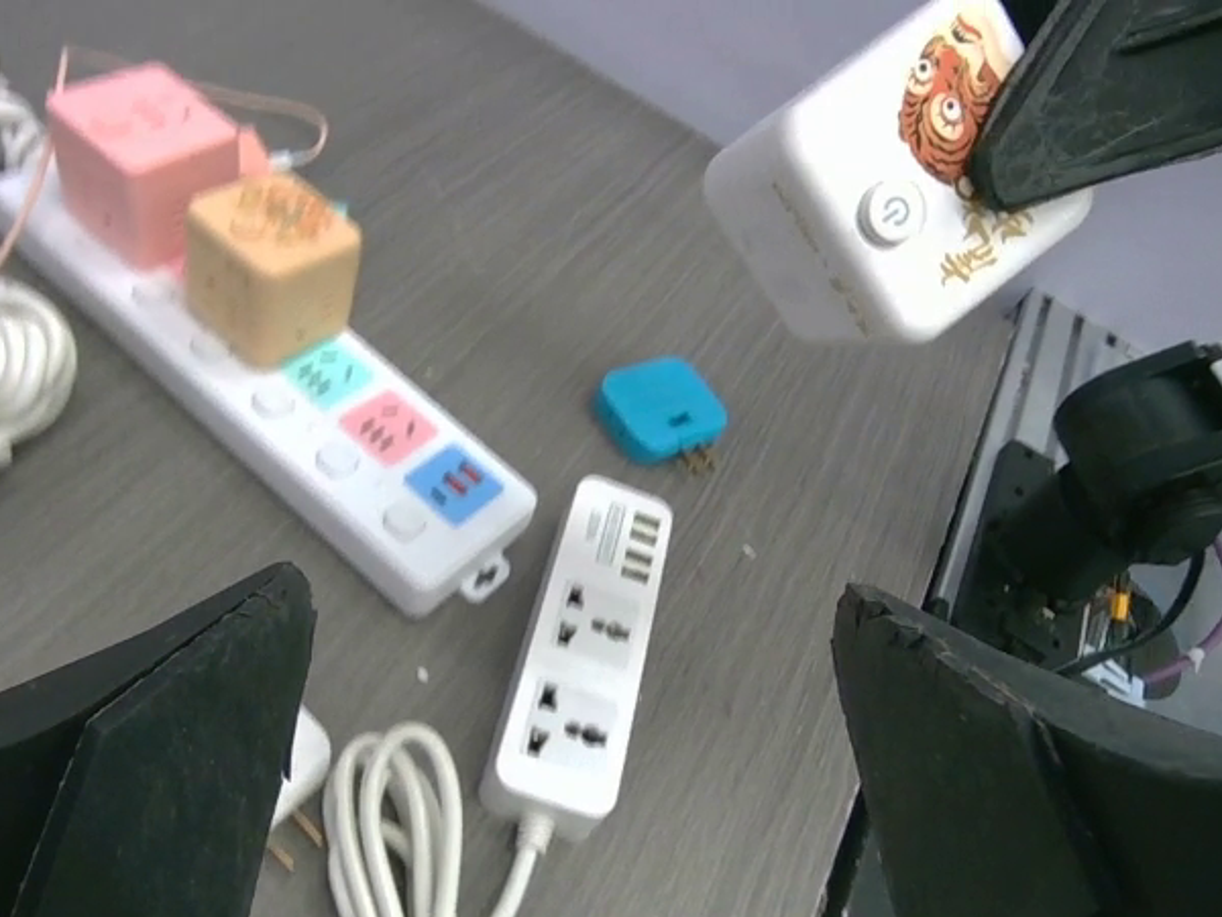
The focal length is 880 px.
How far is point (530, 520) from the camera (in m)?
0.416
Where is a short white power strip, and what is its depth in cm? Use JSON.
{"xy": [353, 447], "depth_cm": 39.3}
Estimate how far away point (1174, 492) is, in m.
0.403
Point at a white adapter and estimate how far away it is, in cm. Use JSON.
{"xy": [557, 759], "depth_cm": 33.6}
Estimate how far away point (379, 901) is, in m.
0.295
